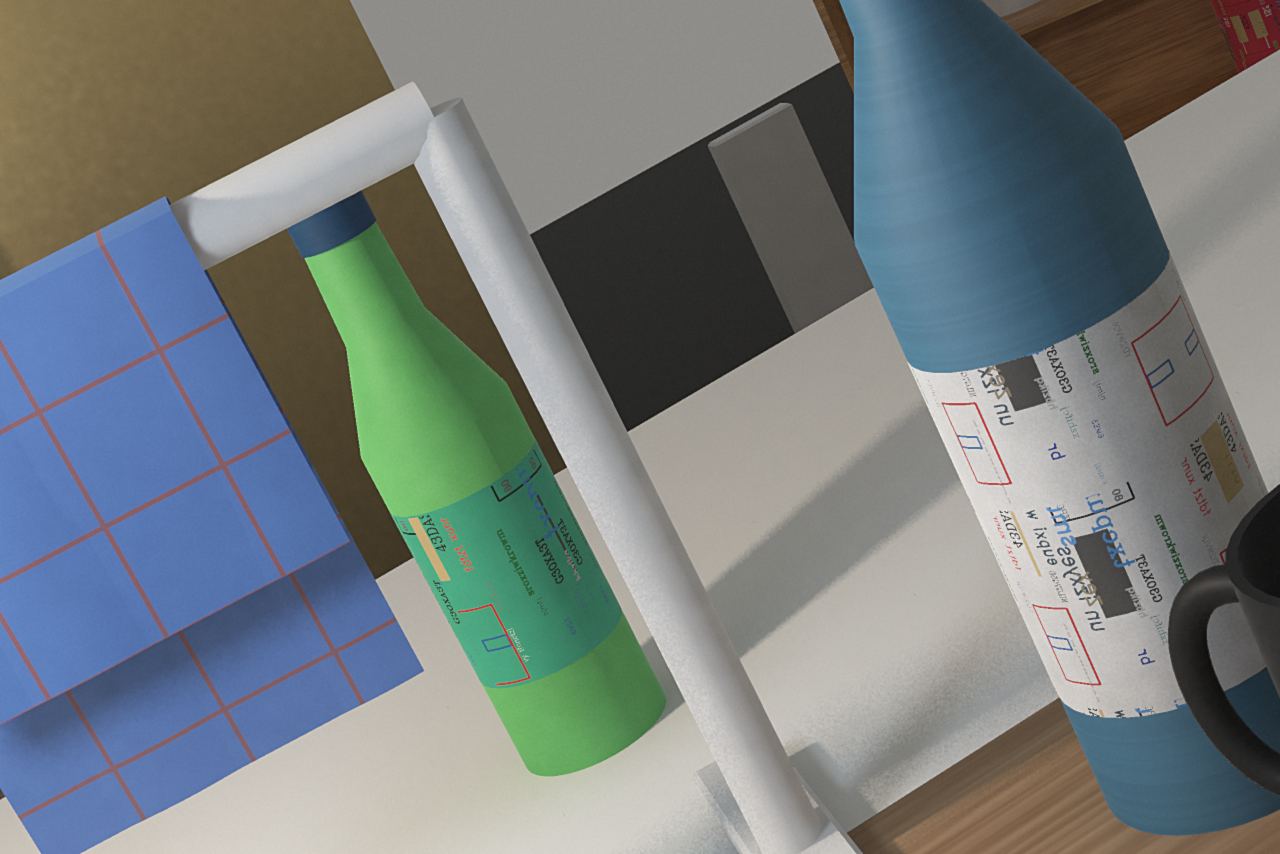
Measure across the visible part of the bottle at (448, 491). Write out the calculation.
Real span: about 5.9 cm
Edge pixels: (394, 520), (538, 446)
Apparent span = sqrt((538 - 394)^2 + (520 - 446)^2) = 162 px
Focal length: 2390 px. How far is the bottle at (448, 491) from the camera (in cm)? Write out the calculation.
Depth = focal length * real span / apparent span = 2390 * 5.9 / 162 = 87.0 cm
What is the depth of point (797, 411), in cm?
115.2
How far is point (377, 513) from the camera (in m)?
2.26
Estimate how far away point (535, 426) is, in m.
2.30
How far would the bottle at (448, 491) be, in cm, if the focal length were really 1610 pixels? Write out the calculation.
Depth = focal length * real span / apparent span = 1610 * 5.9 / 162 = 58.6 cm
